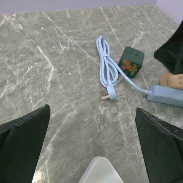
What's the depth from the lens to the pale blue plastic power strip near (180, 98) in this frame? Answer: 347 millimetres.
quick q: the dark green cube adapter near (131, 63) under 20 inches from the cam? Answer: yes
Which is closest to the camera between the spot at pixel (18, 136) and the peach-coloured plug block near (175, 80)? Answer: It's the spot at pixel (18, 136).
